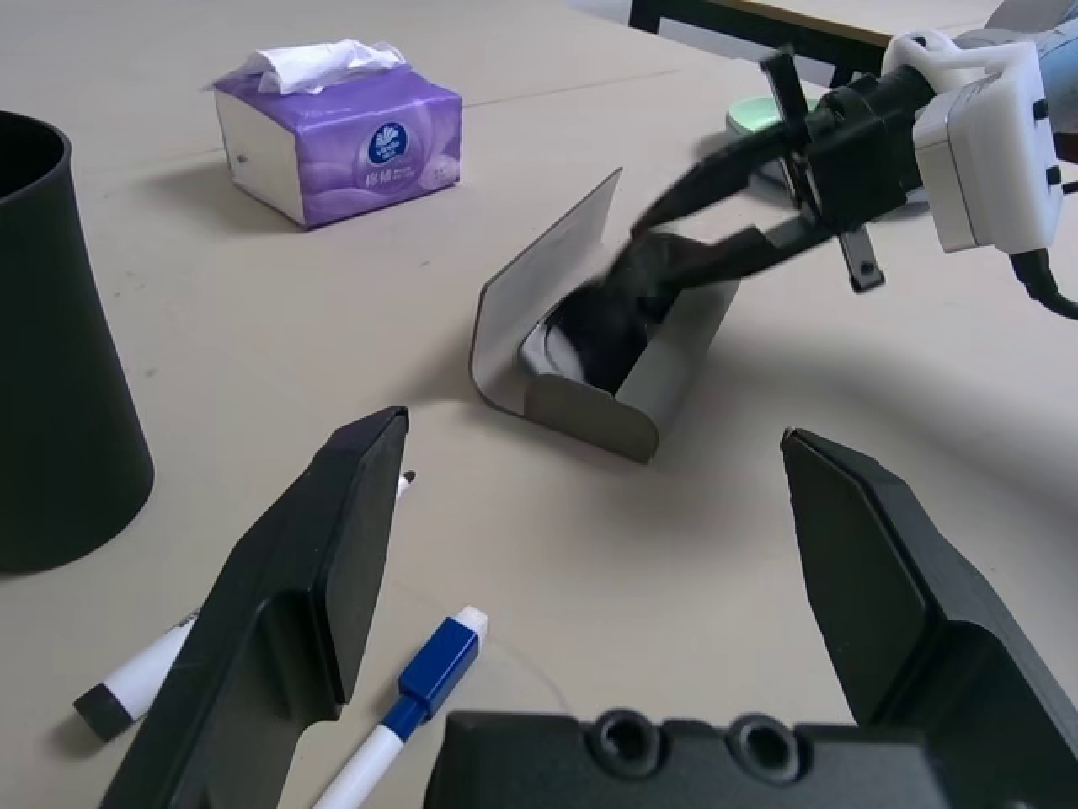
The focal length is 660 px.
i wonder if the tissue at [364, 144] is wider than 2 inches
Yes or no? yes
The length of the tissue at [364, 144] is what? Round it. 6 inches
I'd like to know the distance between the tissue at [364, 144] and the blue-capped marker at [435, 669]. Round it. 12 inches
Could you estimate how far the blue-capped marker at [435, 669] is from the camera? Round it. 7 inches
